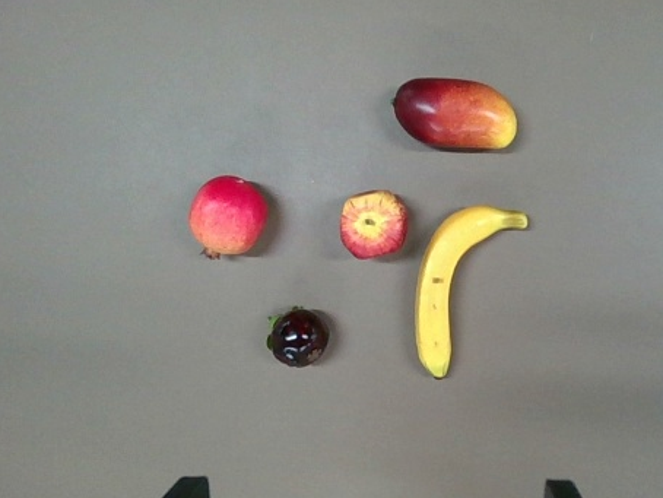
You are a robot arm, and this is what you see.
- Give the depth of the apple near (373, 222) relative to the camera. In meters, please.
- 0.540 m
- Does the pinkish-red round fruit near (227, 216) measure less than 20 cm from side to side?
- yes
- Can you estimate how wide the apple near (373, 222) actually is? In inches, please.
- 2.5 in
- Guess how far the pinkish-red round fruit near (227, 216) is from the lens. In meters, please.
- 0.545 m
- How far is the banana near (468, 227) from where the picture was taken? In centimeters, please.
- 56.3 cm
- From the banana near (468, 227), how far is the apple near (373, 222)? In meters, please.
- 0.095 m
